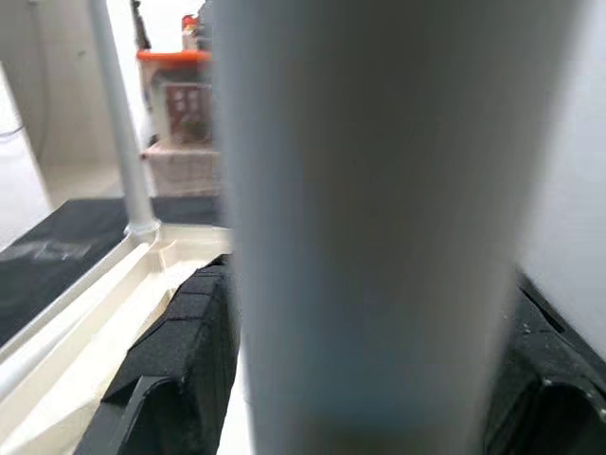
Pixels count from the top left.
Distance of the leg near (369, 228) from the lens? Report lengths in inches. Its depth is about 2.0 in.
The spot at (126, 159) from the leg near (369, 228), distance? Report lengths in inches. 22.5 in
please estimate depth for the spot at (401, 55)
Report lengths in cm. It's about 4.1 cm away.
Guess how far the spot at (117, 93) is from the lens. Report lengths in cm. Close to 50.6 cm.
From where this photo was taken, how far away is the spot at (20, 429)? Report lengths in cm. Around 32.8 cm.
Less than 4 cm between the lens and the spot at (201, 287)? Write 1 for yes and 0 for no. 0
